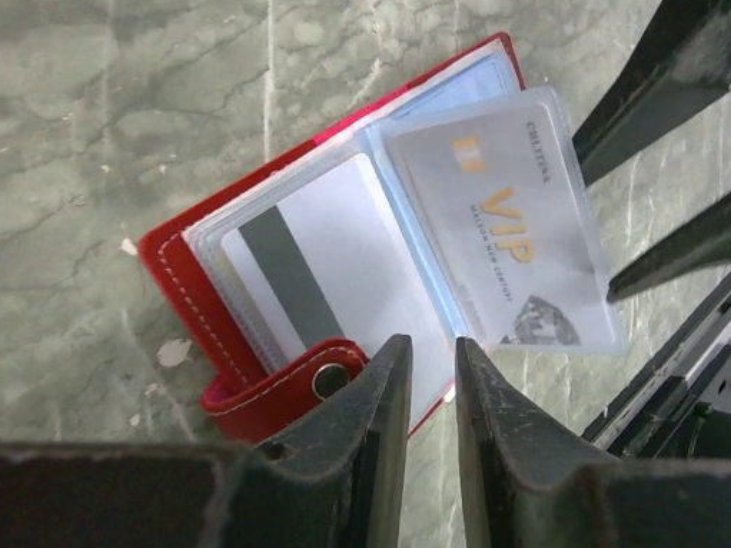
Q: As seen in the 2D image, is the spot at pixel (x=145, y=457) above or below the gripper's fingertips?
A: The spot at pixel (x=145, y=457) appears below the gripper's fingertips in the 2D image.
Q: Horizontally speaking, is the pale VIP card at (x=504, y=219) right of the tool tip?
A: yes
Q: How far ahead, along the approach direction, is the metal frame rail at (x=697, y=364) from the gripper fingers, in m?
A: About 0.129 m along the axis.
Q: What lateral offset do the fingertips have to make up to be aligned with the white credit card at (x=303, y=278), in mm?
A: Estimate: 40 mm left.
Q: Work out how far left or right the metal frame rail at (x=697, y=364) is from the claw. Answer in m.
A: Best guess: 0.180 m right.
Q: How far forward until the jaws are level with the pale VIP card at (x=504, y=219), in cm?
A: 3.9 cm.
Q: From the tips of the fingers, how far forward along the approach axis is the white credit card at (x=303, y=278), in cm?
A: Close to 2.1 cm.
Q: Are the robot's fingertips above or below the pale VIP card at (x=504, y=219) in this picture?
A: The robot's fingertips appear below the pale VIP card at (x=504, y=219) in the picture.
